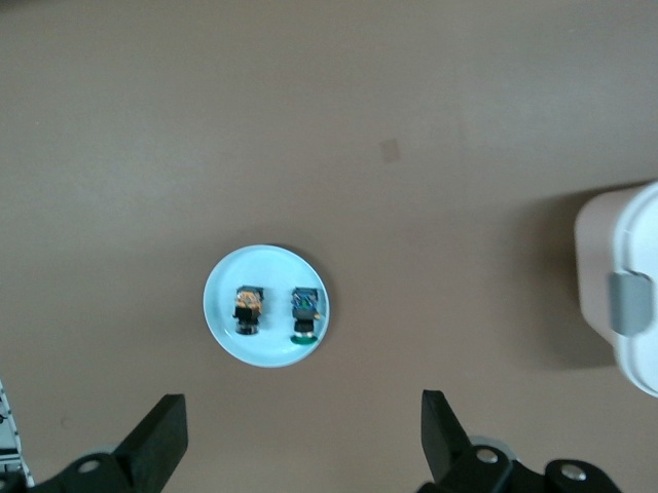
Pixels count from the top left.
If we only count the gripper's forward direction, how far is the light blue plate at pixel (270, 267) from the fingertips? In cm, please. Answer in JSON.

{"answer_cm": 41.8}

Tell me the sideways distance I'd have to cover to line up with the light blue plate at pixel (270, 267). In cm, please. Answer in JSON. Use signs: + is right.

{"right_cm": -8.0}

